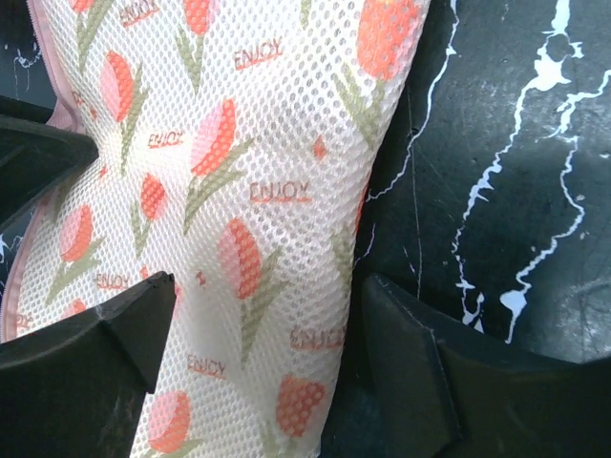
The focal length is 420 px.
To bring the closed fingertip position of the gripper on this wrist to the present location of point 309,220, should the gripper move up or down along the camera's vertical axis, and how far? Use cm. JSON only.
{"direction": "up", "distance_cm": 2.2}

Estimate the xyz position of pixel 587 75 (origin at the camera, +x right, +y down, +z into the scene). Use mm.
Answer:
(78, -42, 118)

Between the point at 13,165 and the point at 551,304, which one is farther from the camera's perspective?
the point at 13,165

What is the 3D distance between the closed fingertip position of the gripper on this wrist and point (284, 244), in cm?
2.2

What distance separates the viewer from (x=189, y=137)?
0.153 meters

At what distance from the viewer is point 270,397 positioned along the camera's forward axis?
14.2 centimetres

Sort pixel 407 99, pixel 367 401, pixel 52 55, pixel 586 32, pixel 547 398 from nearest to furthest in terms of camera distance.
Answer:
1. pixel 547 398
2. pixel 586 32
3. pixel 407 99
4. pixel 367 401
5. pixel 52 55

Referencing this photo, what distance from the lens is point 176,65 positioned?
15.5cm

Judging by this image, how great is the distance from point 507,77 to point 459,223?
46 mm

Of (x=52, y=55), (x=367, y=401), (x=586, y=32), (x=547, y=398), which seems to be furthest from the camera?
(x=52, y=55)

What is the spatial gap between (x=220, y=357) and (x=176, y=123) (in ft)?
0.300

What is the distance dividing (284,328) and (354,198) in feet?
0.160

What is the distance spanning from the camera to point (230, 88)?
0.459 ft

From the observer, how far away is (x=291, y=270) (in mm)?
133

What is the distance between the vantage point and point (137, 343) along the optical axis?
0.363 ft

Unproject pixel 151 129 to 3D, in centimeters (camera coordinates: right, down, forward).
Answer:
(-6.4, -4.1, 16.8)

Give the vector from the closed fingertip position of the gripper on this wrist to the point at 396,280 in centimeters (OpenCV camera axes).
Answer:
(4.7, -0.1, 0.1)

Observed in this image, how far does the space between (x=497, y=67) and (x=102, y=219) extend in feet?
0.562

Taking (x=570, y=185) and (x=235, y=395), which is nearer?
(x=570, y=185)

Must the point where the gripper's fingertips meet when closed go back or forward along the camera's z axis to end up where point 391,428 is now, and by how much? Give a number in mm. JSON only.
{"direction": "back", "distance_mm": 36}

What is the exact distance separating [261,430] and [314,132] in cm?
10.5

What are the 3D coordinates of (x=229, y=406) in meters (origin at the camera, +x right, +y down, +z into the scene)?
(-0.029, 0.067, 0.153)

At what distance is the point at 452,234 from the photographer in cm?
13.9

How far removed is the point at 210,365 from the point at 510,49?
0.489 feet

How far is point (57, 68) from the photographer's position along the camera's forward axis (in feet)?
0.635

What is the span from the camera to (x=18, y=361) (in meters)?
0.066

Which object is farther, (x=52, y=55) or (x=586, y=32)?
(x=52, y=55)
